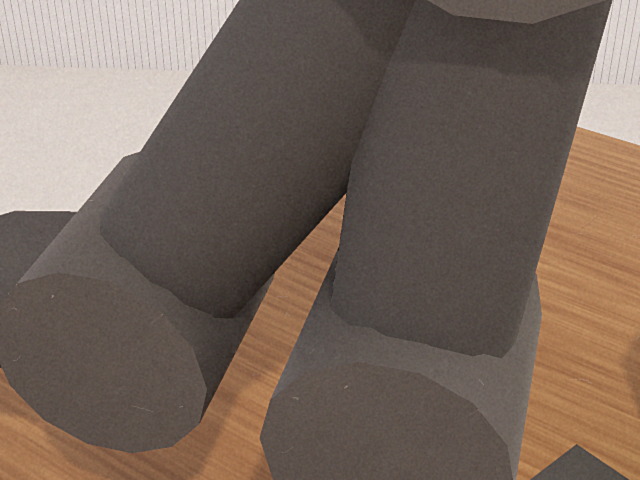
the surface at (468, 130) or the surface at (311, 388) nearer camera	the surface at (468, 130)
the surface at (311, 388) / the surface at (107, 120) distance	237.4 centimetres
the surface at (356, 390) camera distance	39.8 centimetres
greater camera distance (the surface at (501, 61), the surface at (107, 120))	the surface at (107, 120)
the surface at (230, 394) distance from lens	68.3 centimetres
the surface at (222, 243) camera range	42.1 centimetres
